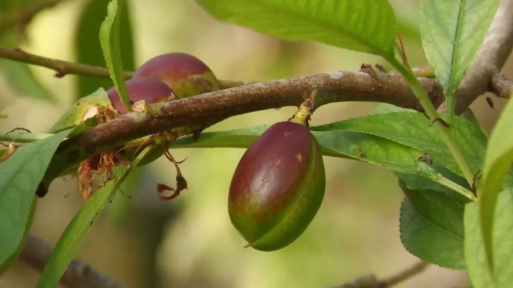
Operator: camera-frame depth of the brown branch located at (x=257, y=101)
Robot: 349 millimeters
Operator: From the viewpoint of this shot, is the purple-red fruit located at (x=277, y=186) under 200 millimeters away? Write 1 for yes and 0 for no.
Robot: 0
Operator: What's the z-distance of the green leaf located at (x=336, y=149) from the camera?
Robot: 359 millimeters
